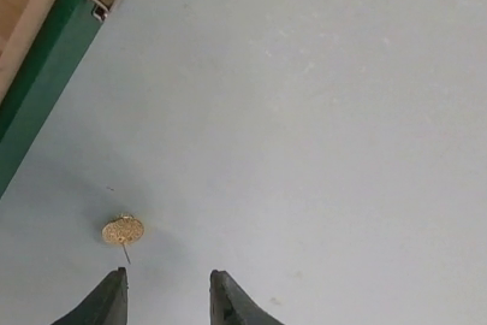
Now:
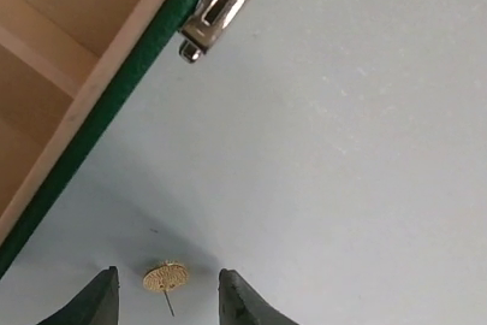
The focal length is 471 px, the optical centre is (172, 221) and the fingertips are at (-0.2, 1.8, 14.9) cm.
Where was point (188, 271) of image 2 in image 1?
[143, 224]
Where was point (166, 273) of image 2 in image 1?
[123, 226]
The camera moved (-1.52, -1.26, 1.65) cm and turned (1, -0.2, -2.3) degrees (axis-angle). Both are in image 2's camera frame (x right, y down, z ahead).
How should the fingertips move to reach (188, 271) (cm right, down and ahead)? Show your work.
Match in image 1: (143, 224)
Lens distortion: small
Corrected for the turn = (143, 224) rotated by (-1, 0.2, 2.3) degrees = (144, 231)
Parallax in x = 144 − 188 = -44 px
Pixels from centre = 144 − 172 = -28 px
Depth = (focal length × move right − pixels from centre × move ahead) ÷ parallax = (471 × (-1.52) − (-28) × 1.65) ÷ (-44) = (-715.92 − (-46.2)) ÷ (-44) = -669.72 ÷ (-44) = 15.2 cm
Right of the camera = (x − centre x) × depth ÷ focal length = (188 − 172) × 15.2 ÷ 471 = 0.5 cm
Down from the camera = (y − centre y) × depth ÷ focal length = (271 − 221) × 15.2 ÷ 471 = 1.6 cm
From the fingertips = (right, down, depth) − fingertips = (0.5, 1.6, 15.2) − (-0.2, 1.8, 14.9) = (0.7, -0.2, 0.3) cm
If I closed now, would that point be between the fingertips? yes
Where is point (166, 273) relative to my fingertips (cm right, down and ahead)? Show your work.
Match in image 1: (123, 226)
Lens distortion: small
Corrected for the turn = (123, 226) rotated by (-1, 0.2, 2.3) degrees = (124, 232)
Parallax in x = 124 − 166 = -42 px
Pixels from centre = 124 − 172 = -48 px
Depth = (focal length × move right − pixels from centre × move ahead) ÷ parallax = (471 × (-1.52) − (-48) × 1.65) ÷ (-42) = (-715.92 − (-79.2)) ÷ (-42) = -636.72 ÷ (-42) = 15.2 cm
Right of the camera = (x − centre x) × depth ÷ focal length = (166 − 172) × 15.2 ÷ 471 = -0.2 cm
Down from the camera = (y − centre y) × depth ÷ focal length = (273 − 221) × 15.2 ÷ 471 = 1.7 cm
From the fingertips = (right, down, depth) − fingertips = (-0.2, 1.7, 15.2) − (-0.2, 1.8, 14.9) = (0.0, -0.1, 0.3) cm
If I closed now, would that point be between the fingertips? yes
